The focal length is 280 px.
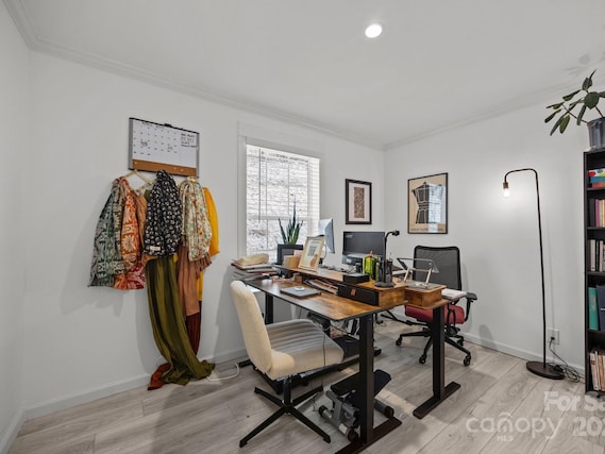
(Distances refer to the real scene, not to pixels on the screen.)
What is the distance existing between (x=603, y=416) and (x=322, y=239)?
88.8 inches

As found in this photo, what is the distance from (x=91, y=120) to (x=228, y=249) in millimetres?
1461

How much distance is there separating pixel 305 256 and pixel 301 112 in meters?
1.66

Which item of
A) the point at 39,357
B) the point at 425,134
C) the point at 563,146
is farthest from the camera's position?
the point at 425,134

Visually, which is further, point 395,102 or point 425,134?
point 425,134

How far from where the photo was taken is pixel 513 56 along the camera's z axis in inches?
78.5

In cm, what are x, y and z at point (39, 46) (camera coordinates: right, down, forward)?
(-178, -123, 195)

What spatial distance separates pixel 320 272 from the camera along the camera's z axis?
7.45 feet

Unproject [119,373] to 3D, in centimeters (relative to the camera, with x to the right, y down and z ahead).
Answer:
(-143, 115, 223)

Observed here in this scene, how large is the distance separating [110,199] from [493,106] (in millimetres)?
3651

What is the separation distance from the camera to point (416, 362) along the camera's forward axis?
2.60m

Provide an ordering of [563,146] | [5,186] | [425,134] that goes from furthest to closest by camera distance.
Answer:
1. [425,134]
2. [563,146]
3. [5,186]

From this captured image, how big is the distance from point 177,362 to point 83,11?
2.52 metres

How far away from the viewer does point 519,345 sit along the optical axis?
268 cm

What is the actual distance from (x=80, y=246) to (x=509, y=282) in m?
3.85

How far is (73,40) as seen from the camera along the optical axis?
195 centimetres

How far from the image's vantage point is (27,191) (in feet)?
6.39

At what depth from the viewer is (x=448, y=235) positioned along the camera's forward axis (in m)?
3.33

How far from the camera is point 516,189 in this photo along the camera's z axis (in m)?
2.72

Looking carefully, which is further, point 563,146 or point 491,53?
point 563,146

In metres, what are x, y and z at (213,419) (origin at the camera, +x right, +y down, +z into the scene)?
(-0.59, 1.29, 1.88)

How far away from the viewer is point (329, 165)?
3562 millimetres

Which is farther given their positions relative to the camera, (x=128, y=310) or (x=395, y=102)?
(x=395, y=102)
